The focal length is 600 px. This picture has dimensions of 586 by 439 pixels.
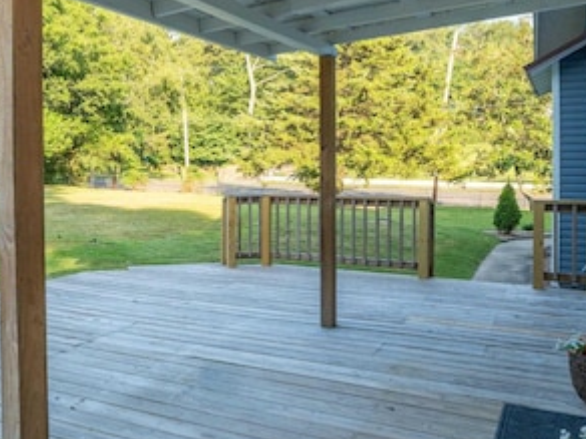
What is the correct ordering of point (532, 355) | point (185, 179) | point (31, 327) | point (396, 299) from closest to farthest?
point (31, 327)
point (532, 355)
point (396, 299)
point (185, 179)

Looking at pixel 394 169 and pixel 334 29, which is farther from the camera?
pixel 394 169

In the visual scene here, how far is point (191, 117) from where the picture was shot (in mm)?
21401

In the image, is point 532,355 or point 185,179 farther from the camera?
point 185,179

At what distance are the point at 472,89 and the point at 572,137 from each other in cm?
1376

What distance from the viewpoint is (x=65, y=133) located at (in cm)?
1891

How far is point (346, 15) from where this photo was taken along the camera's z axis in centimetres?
417

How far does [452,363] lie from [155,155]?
1873 centimetres

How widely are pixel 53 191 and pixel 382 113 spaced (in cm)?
997

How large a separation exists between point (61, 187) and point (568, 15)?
15.9m

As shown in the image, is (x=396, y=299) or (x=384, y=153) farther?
(x=384, y=153)

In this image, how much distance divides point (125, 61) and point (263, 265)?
14.9m

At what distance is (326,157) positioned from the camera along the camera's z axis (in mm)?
4589

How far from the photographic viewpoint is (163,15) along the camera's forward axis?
12.4 feet

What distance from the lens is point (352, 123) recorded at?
14623 mm

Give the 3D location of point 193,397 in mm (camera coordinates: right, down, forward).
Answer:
(-553, 956, 3308)

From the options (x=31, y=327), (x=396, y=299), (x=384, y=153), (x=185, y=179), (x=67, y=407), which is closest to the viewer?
(x=31, y=327)

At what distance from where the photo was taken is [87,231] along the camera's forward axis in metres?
10.4

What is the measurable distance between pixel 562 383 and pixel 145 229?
826 cm

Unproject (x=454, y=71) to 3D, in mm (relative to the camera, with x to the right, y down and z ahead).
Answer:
(6340, -6087, 25235)

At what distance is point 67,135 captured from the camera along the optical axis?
19.0 metres

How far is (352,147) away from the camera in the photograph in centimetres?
1474

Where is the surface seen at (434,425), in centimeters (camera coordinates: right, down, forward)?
(64, 96, 314)
